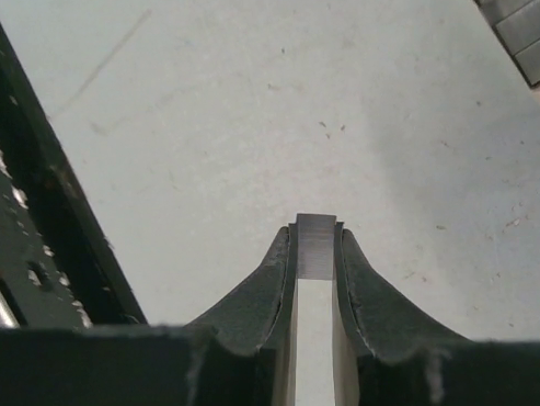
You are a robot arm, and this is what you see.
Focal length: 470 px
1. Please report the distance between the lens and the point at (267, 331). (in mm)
~73 millimetres.
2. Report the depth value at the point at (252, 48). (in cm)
~19.2 centimetres.
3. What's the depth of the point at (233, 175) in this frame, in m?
~0.214 metres.
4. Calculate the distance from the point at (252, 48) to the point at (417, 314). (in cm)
~14.3 centimetres.
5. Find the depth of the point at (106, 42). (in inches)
~8.3 inches.
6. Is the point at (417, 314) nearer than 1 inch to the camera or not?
No.
